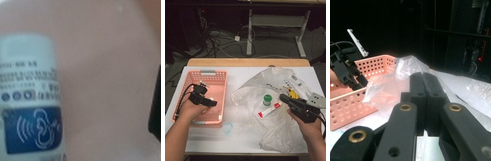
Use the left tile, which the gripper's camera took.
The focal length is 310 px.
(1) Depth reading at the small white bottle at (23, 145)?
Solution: 9.3 centimeters
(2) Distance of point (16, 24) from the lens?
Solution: 12.9 centimeters
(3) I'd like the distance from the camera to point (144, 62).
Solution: 14.4 centimeters
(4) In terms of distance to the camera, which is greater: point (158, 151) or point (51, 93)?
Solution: point (158, 151)
